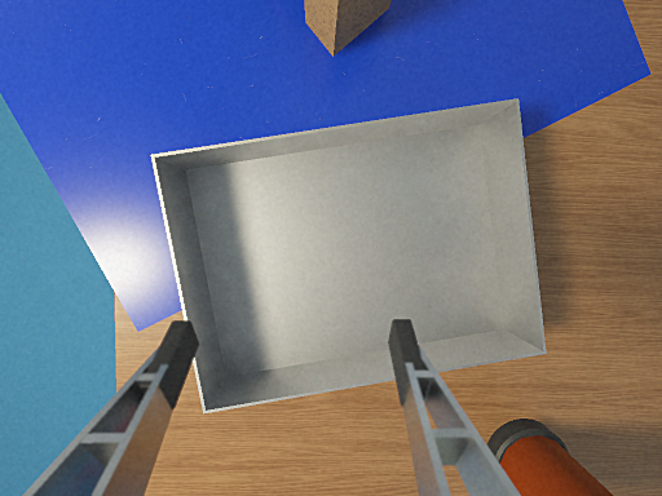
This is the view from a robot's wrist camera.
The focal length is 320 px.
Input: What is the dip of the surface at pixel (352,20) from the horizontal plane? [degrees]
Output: Approx. 90°.
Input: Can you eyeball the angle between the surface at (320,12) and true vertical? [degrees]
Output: Approx. 0°.
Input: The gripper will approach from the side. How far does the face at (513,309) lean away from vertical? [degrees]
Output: Approx. 0°.
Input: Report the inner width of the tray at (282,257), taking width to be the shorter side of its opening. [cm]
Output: Approx. 23.1cm.
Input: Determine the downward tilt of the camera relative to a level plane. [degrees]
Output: Approx. 85°.
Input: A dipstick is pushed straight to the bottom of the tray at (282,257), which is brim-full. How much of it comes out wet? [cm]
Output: Approx. 6.4cm.
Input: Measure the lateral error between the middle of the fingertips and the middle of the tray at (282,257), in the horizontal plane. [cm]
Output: Approx. 4.4cm.
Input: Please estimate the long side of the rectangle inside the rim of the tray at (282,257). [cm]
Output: Approx. 31.9cm.
